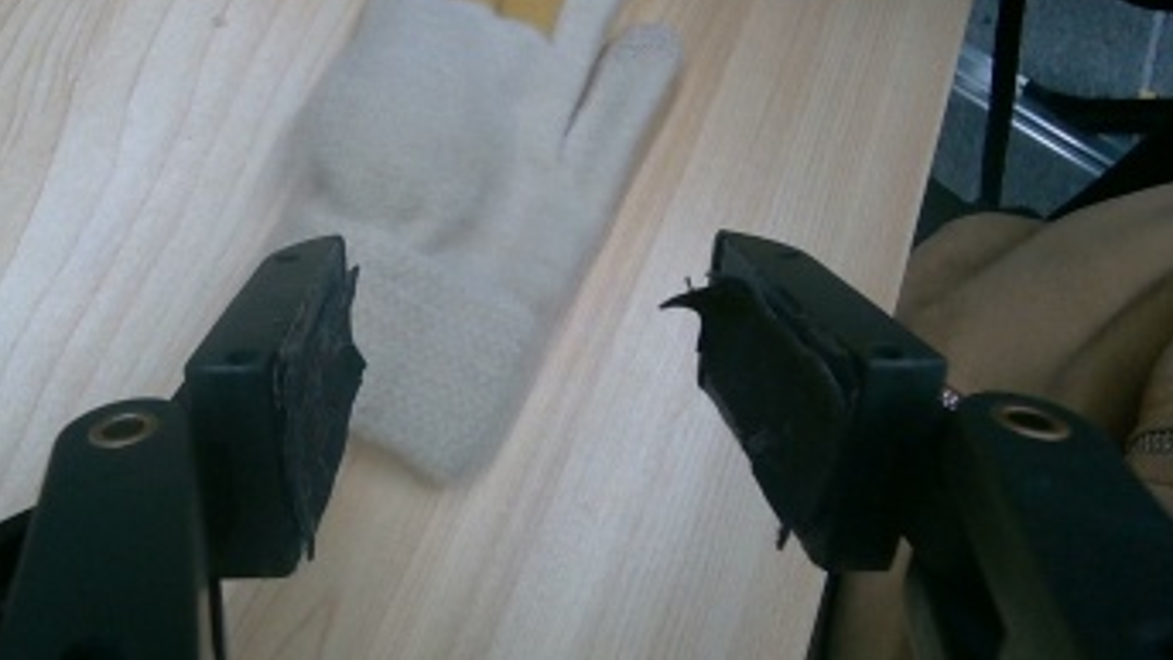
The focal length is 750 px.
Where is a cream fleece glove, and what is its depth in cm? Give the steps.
Pixel: (470, 124)
Edges: (315, 97), (600, 236)
Apparent span = sqrt((600 - 315)**2 + (236 - 97)**2) = 317 px
True span ~ 9.2 cm
Depth = focal length * true span / apparent span = 750 * 9.2 / 317 = 21.8 cm
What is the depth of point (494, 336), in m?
0.199
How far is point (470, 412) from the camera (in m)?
0.193
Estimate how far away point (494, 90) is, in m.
0.225
